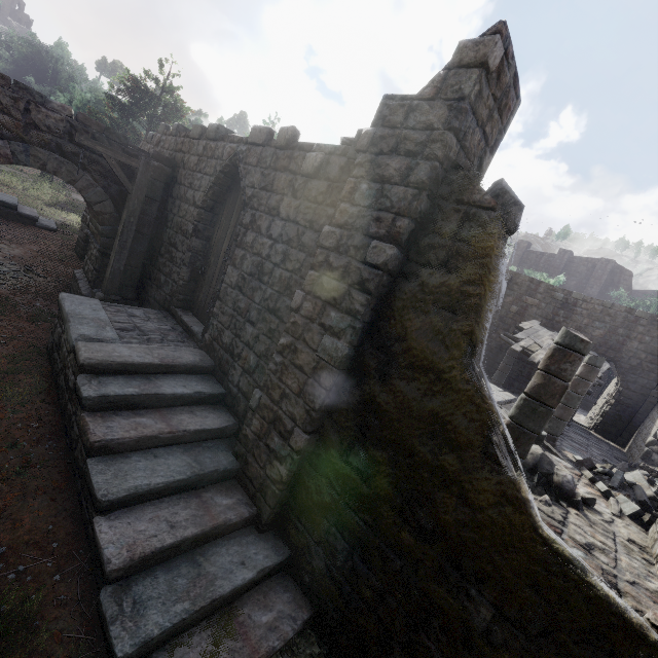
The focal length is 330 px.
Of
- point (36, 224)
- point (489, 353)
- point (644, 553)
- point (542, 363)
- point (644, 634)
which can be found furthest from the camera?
point (489, 353)

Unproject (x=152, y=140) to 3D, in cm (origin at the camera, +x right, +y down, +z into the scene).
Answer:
(-590, -631, 1101)

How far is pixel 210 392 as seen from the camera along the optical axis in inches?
250

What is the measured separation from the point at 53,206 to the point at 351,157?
914 inches

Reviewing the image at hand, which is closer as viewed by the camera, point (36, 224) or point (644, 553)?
point (644, 553)

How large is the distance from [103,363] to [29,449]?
161 centimetres

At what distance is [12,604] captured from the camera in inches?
124

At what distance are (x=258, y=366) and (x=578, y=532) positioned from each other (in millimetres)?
6809

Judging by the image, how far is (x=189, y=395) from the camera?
602 centimetres

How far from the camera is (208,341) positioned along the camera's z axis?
739cm

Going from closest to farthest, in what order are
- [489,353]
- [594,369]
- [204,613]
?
[204,613] < [594,369] < [489,353]

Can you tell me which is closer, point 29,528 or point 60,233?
point 29,528

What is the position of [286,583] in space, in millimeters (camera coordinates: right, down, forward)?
(-623, 3713, 4801)

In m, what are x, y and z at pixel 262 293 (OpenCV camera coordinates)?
(-1.27, -0.68, 6.29)

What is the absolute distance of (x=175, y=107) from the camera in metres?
19.0

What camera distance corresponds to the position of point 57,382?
649 centimetres

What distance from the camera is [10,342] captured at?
716 cm

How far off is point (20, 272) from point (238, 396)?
9.49 m

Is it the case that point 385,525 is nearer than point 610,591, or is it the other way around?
point 610,591

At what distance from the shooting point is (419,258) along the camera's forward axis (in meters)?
4.26

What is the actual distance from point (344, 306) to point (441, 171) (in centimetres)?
208

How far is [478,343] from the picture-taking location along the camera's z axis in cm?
376

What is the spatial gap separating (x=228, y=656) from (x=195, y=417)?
3218mm
